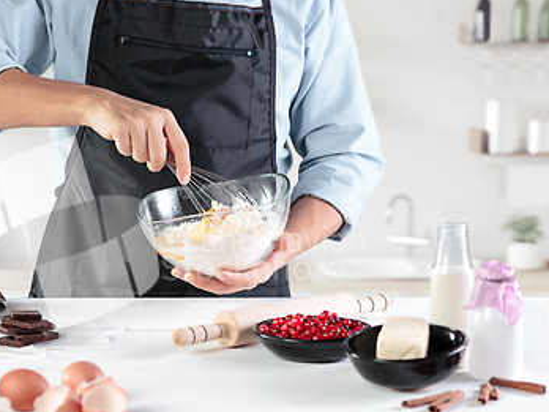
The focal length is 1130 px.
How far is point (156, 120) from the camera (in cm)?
171.6
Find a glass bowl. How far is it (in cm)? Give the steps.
Pixel: (218, 224)
Edge pixels: (145, 234), (287, 212)
Size in the image = sqrt((287 - 145)^2 + (234 - 212)^2) = 144 px
True size: about 22.7 cm
Distance = focal length * true size / size in the image = 1130 * 22.7 / 144 = 178.1 cm
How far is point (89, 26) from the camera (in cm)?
210.8
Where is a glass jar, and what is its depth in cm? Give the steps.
Pixel: (496, 324)
Edge pixels: (494, 261), (496, 376)
Size in the image = sqrt((496 - 494)^2 + (376 - 261)^2) = 115 px
True size: about 16.2 cm
Distance = focal length * true size / size in the image = 1130 * 16.2 / 115 = 159.2 cm
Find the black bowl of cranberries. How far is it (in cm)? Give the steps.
Pixel: (308, 337)
Edge pixels: (256, 335), (366, 325)
Size in the image = sqrt((366 - 256)^2 + (335 - 325)^2) = 110 px
True size: about 16.4 cm
Distance = focal length * true size / size in the image = 1130 * 16.4 / 110 = 168.5 cm
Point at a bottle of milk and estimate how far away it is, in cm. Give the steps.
Pixel: (451, 278)
Edge pixels: (451, 221), (463, 367)
Size in the image = sqrt((463 - 451)^2 + (367 - 221)^2) = 146 px
True size: about 21.8 cm
Distance = focal length * true size / size in the image = 1130 * 21.8 / 146 = 168.7 cm
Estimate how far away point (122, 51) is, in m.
2.112
